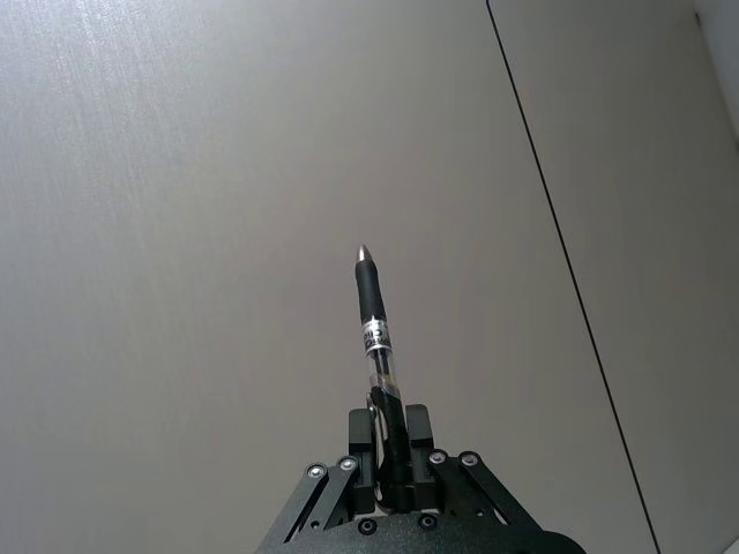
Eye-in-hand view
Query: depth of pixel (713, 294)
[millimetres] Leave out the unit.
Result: 599
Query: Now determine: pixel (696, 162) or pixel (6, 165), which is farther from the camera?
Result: pixel (696, 162)
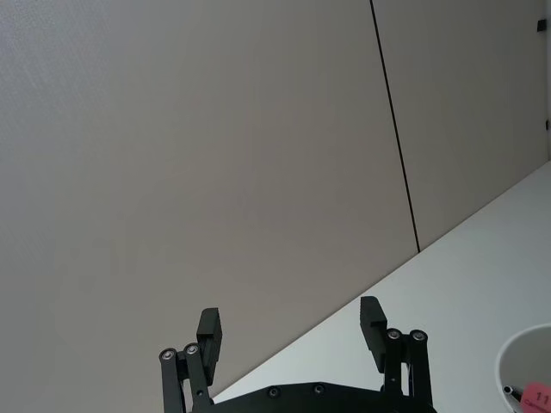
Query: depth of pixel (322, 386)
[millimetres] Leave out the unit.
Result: 114
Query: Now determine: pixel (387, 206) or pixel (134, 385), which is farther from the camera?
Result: pixel (387, 206)
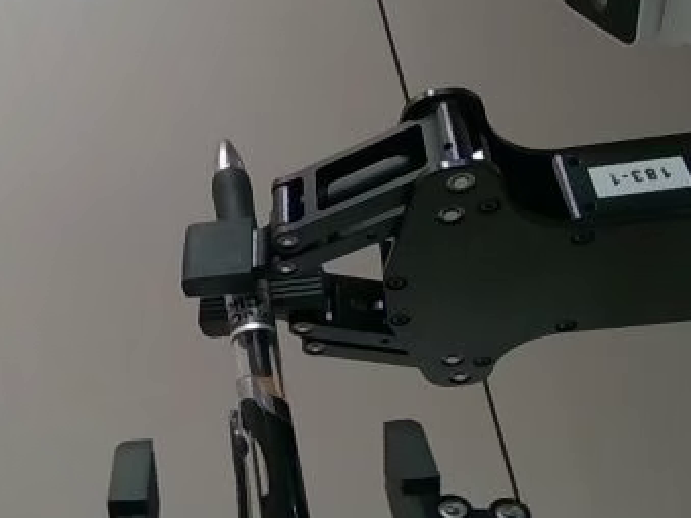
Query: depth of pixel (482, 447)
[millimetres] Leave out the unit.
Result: 547
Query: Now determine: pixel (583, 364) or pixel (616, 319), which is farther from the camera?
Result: pixel (583, 364)
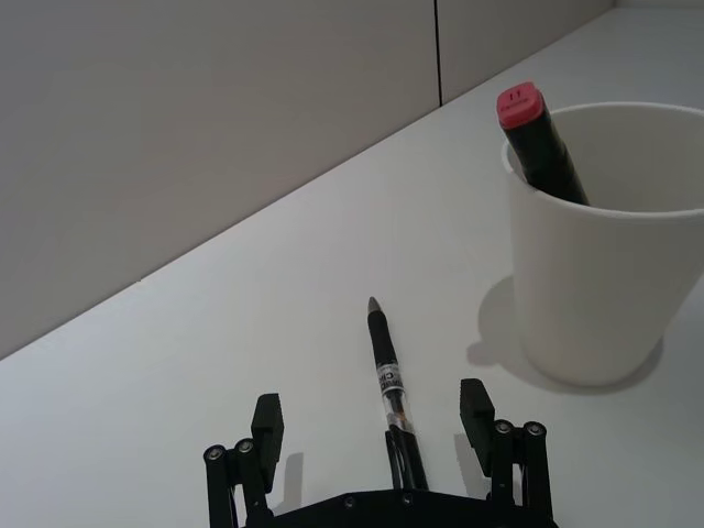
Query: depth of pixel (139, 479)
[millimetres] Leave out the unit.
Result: 230
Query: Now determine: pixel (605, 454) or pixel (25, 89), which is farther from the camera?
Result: pixel (25, 89)
